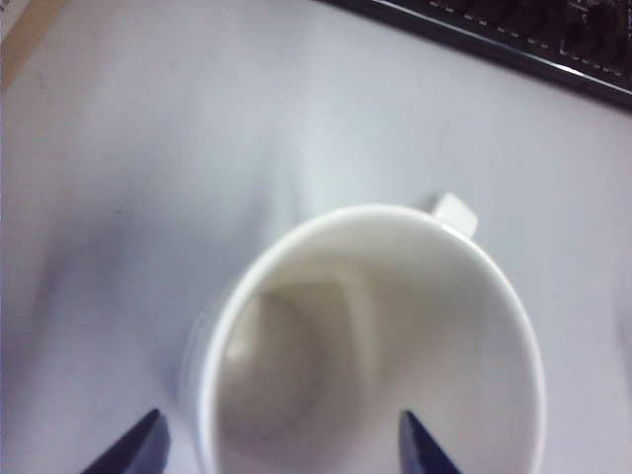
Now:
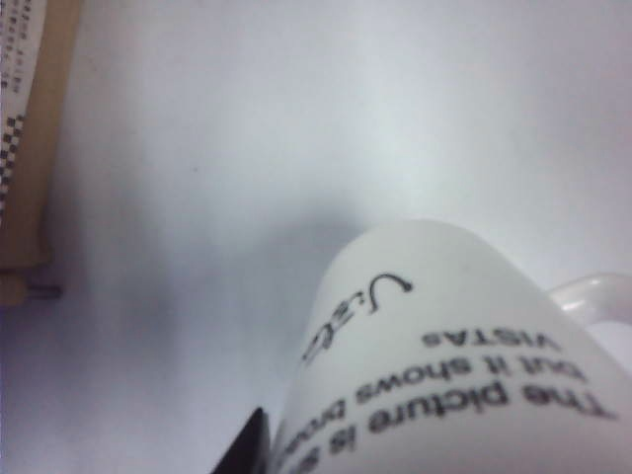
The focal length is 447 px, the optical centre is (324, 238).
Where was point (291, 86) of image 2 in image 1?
[239, 161]
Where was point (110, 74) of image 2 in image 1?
[58, 95]
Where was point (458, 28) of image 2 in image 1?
[390, 158]
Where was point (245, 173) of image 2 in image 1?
[172, 228]
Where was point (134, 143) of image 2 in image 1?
[61, 168]
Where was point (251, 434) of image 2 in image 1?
on the gripper
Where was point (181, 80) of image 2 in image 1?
[132, 123]
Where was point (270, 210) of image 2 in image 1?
[187, 271]
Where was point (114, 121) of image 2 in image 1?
[46, 140]
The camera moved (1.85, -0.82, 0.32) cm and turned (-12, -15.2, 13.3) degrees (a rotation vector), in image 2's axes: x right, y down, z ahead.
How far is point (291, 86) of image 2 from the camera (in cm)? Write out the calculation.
Same point in image 1: (239, 161)
Lens distortion: small
Corrected for the turn = (239, 161) rotated by (12, 15.2, -13.3) degrees = (329, 72)
Shift in x = 329 - 291 = 38 px
Pixels from centre = 329 - 324 = 5 px
Depth = (focal length * move right - pixels from centre * move ahead) / shift = (447 * 1.85 - 5 * 0.32) / 38 = (826.95 - 1.6) / 38 = 825.35 / 38 = 21.7 cm
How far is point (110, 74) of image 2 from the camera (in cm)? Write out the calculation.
Same point in image 1: (58, 95)
Lens distortion: small
Corrected for the turn = (58, 95) rotated by (12, 15.2, -13.3) degrees = (152, 60)
Shift in x = 152 - 110 = 42 px
Pixels from centre = 152 - 324 = -172 px
Depth = (focal length * move right - pixels from centre * move ahead) / shift = (447 * 1.85 - (-172) * 0.32) / 42 = (826.95 - (-55.04)) / 42 = 881.99 / 42 = 21.0 cm
